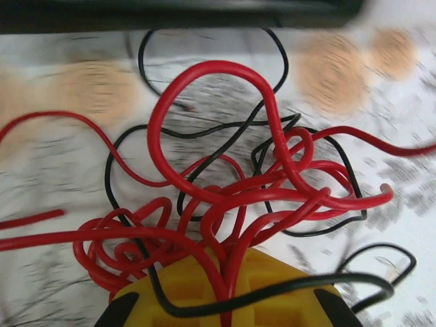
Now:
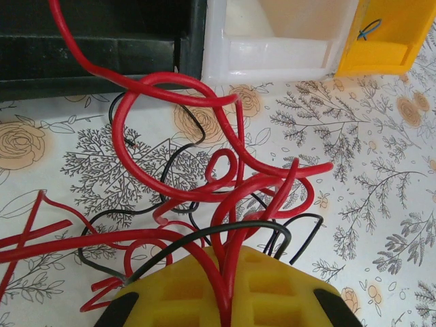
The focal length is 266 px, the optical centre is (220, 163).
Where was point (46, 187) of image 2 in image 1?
[131, 156]
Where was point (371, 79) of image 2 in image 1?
out of view
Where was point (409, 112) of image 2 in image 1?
out of view
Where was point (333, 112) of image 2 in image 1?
out of view
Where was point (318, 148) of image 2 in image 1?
out of view
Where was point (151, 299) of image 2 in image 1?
on the gripper
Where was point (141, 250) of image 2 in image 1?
hidden
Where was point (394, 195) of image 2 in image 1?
out of view
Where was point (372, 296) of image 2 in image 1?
out of view
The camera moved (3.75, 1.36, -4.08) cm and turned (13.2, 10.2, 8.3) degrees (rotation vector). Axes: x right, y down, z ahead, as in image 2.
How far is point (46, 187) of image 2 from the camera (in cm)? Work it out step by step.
Match in image 1: (131, 156)
Lens distortion: small
Without the rotation = (131, 156) rotated by (-13.2, -10.2, -8.3) degrees = (76, 238)
Shift in y = 238 - 187 = 51 px
Pixels from centre = 238 - 163 = 75 px
Depth = (focal length * move down - pixels from centre * move ahead) / shift = (266 * 1.36 - 75 * (-4.08)) / 51 = (361.76 - (-306)) / 51 = 667.76 / 51 = 13.1 cm
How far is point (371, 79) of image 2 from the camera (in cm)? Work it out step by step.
Match in image 1: out of view, so can't triangulate
Depth: about 29.3 cm
